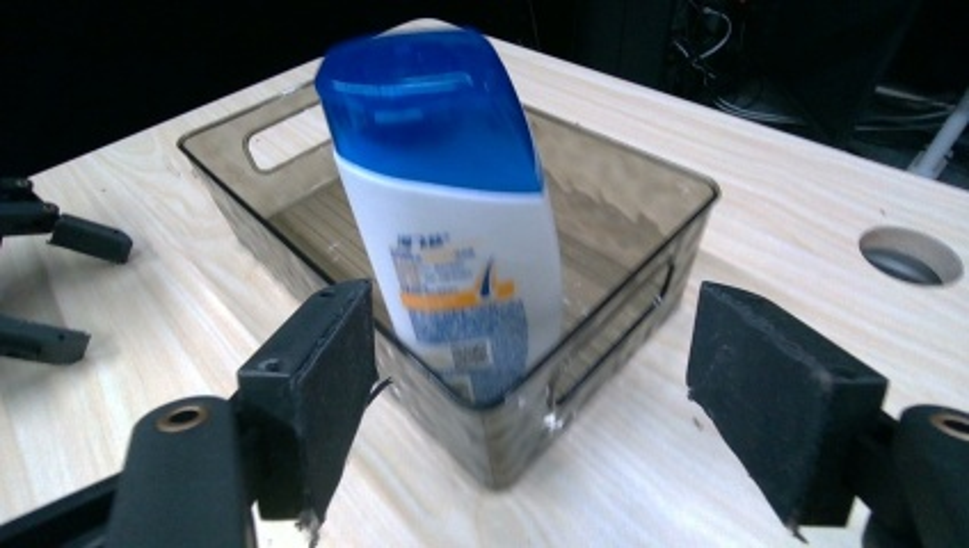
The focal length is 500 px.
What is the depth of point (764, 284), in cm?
28.0
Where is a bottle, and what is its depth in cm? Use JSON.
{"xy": [435, 154], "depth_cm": 11.8}
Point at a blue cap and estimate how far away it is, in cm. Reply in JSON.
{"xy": [421, 108], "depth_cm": 11.1}
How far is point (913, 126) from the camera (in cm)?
142.4
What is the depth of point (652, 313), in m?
0.238
